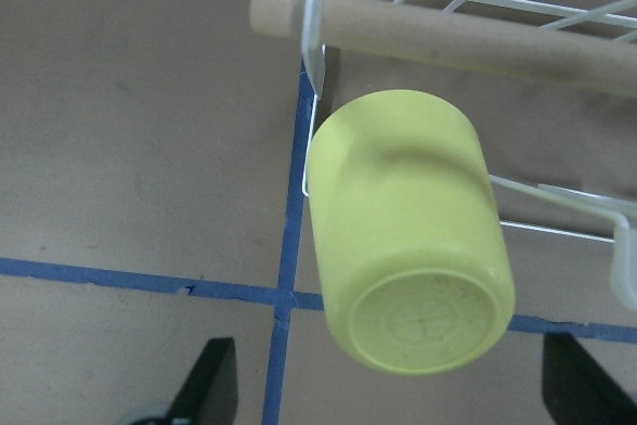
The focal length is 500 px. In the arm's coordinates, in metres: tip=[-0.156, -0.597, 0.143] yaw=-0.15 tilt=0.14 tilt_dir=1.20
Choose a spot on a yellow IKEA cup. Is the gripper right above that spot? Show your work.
Yellow IKEA cup: pixel (403, 269)
Where the gripper would land: (385, 346)
Offset right in the picture ~ 0.003 m
Offset up in the picture ~ 0.029 m
Picture right, in the arm's axes = (cos(yaw), sin(yaw)) = (cos(-0.15), sin(-0.15)) = (0.989, -0.149)
Picture up, in the arm's axes = (-sin(yaw), cos(yaw)) = (0.149, 0.989)
Move = offset right * picture right + offset up * picture up = 0.003 * (0.989, -0.149) + 0.029 * (0.149, 0.989) = (0.007, 0.028) m
New position = tip + move = (-0.156, -0.597) + (0.007, 0.028) = (-0.149, -0.569) m
Distance to move = sqrt(0.007**2 + 0.028**2) = 0.029 m
Lined up (within 0.02 m)? 0.029 >= 0.02, so no
